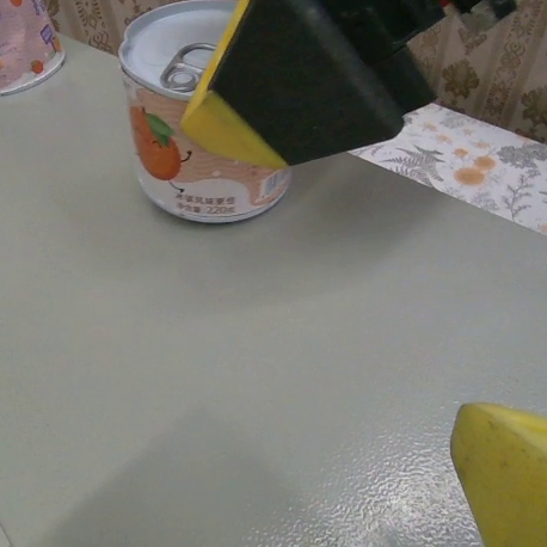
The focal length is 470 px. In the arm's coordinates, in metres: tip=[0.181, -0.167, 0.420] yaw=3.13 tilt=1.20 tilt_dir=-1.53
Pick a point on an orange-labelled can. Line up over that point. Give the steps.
Orange-labelled can: at (160, 155)
Where the gripper would land: (246, 509)
Gap right in the picture ≈ -0.023 m
Gap up in the picture ≈ 0.119 m
Picture right, in the arm's axes = (cos(yaw), sin(yaw)) = (cos(3.13), sin(3.13)) = (-1.000, 0.012)
Picture up, in the arm's axes = (-sin(yaw), cos(yaw)) = (-0.012, -1.000)
Move = gap right × picture right + gap up × picture up = -0.023 × (-1.000, 0.012) + 0.119 × (-0.012, -1.000) = (0.022, -0.119) m
New position = tip + move = (0.181, -0.167) + (0.022, -0.119) = (0.203, -0.286) m
Distance to move = √(0.022² + (-0.119)²) = 0.121 m
Lined up already (within 0.02 m)? 0.121 ≥ 0.02, so no
